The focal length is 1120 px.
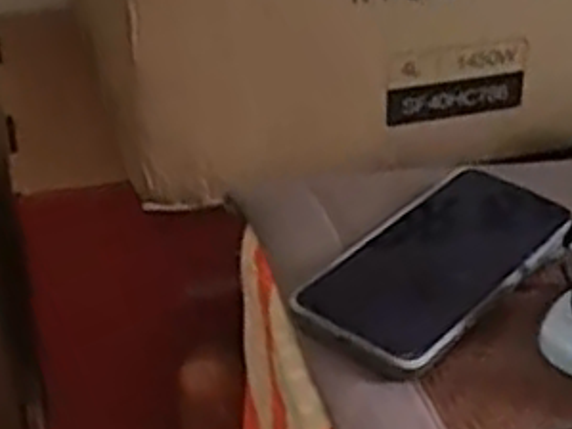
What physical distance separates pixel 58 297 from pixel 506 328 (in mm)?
399

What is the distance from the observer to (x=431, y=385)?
509 mm

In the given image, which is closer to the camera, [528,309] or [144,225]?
[528,309]

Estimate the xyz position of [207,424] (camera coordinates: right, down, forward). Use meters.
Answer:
(-0.050, 0.136, 0.745)

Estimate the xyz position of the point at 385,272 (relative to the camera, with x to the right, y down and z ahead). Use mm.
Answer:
(72, 42, 805)

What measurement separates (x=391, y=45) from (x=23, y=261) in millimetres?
322

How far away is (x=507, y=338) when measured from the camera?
0.53 m

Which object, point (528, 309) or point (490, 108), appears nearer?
point (528, 309)

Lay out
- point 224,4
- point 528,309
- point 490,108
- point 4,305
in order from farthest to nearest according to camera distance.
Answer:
point 4,305
point 490,108
point 224,4
point 528,309

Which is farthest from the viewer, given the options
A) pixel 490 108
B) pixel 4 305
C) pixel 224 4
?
pixel 4 305

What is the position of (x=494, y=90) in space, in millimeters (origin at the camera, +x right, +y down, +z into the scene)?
(138, -81, 727)

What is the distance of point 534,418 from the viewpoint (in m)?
0.49

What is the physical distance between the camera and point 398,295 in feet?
2.69

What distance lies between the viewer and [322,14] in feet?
2.16

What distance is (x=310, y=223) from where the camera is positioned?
0.59 metres

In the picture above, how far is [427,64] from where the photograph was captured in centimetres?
70.4

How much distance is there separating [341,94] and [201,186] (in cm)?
10.6

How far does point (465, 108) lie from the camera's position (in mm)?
729

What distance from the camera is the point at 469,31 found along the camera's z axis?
0.70m

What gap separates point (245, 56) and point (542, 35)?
20.2 centimetres

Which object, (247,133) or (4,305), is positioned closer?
(247,133)

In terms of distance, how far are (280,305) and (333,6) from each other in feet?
0.65
